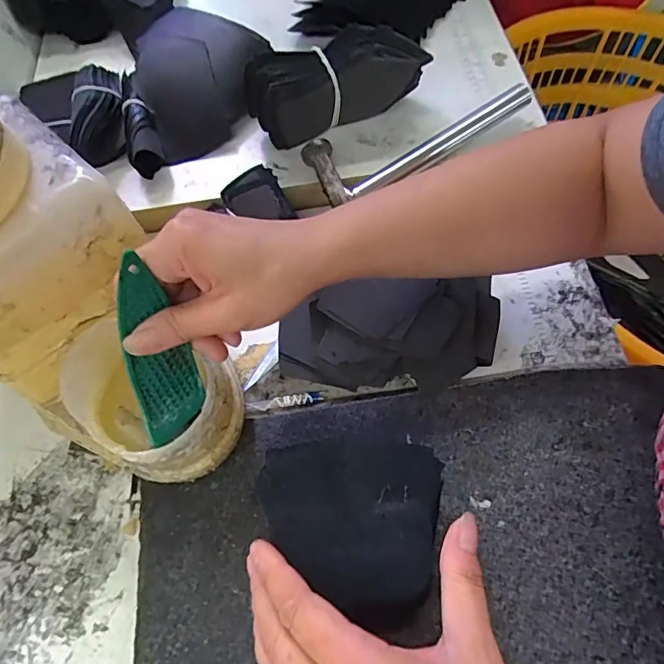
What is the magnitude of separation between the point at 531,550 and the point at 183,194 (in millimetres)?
421

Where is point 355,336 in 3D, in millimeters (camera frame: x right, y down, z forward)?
(18, 3, 382)

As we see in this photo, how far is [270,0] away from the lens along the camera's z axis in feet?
1.958

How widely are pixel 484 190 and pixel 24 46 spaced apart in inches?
22.97

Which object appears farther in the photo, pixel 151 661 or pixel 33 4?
pixel 33 4

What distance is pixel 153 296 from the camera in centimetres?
28.1

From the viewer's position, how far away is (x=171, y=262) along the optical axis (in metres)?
0.267

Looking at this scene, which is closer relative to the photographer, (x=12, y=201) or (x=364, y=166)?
(x=12, y=201)

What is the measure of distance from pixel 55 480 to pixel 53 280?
18.0 centimetres

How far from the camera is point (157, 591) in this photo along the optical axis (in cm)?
33.1

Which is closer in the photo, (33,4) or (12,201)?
(12,201)

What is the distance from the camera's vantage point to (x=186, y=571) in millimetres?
336

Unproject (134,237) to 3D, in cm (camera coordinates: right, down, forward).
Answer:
(-12.9, -6.2, 32.4)

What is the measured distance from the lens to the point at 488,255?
32.2 centimetres

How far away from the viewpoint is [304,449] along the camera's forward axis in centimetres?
29.8

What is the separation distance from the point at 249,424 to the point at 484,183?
241 millimetres

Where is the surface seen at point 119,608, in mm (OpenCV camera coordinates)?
(-149, 195, 347)

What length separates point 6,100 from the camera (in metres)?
0.341

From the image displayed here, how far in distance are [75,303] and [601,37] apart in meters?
0.808

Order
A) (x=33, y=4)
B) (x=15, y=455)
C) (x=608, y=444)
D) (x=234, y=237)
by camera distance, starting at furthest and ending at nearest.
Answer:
(x=33, y=4) > (x=15, y=455) > (x=608, y=444) > (x=234, y=237)

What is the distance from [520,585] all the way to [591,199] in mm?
251

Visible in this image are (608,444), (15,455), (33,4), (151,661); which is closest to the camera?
(151,661)

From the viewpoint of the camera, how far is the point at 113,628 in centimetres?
34.2
